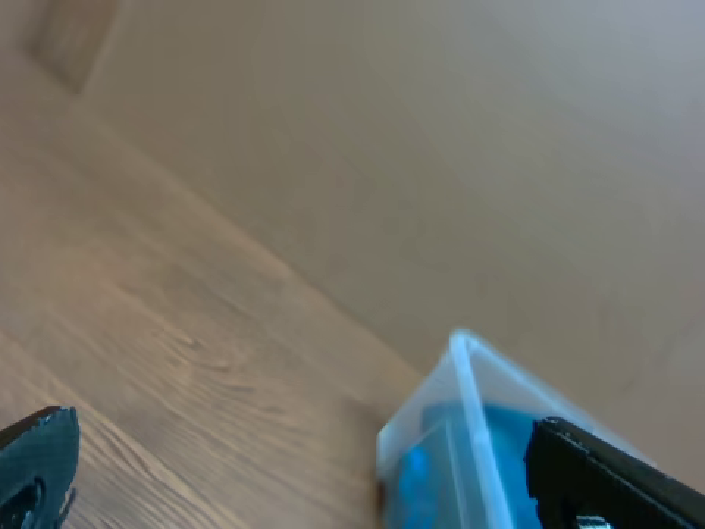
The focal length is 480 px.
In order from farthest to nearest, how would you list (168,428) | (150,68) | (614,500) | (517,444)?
(150,68) → (517,444) → (168,428) → (614,500)

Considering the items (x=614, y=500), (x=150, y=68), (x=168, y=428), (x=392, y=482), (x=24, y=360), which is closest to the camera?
(x=614, y=500)

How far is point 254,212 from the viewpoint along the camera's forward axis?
0.644 meters

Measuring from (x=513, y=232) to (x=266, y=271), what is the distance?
0.311 m

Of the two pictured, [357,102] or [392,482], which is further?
[357,102]

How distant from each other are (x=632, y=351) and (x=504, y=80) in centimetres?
37.9

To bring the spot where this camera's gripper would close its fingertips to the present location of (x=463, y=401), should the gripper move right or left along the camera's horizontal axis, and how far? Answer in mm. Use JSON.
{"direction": "right", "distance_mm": 94}

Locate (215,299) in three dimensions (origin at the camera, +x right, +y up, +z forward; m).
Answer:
(-0.144, -0.036, 0.489)

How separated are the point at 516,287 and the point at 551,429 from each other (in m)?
0.567

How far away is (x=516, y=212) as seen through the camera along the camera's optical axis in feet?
1.979

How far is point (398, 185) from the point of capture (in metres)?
0.610

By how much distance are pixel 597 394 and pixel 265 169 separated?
53.3cm

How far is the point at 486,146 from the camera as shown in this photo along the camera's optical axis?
0.583 meters

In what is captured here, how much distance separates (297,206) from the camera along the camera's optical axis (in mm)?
634

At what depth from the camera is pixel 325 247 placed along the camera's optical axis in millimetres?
647

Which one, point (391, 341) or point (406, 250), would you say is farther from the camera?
point (391, 341)

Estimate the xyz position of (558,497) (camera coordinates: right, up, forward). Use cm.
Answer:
(3.7, -4.2, 8.8)

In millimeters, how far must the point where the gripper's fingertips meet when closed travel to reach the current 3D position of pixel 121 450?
262

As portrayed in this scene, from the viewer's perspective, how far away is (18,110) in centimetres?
50.5

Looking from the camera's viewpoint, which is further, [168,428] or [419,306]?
[419,306]

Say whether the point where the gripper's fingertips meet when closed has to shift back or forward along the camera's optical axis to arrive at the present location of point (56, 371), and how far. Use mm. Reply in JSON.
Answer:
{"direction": "forward", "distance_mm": 212}

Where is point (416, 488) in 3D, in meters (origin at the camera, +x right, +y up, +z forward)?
(0.051, -0.180, 0.388)

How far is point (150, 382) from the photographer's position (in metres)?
0.353

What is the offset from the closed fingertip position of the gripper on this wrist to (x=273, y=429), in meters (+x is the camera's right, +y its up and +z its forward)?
(-0.058, -0.108, 0.309)

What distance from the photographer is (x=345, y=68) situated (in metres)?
0.574

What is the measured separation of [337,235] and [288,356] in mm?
200

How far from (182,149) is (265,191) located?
12.8 cm
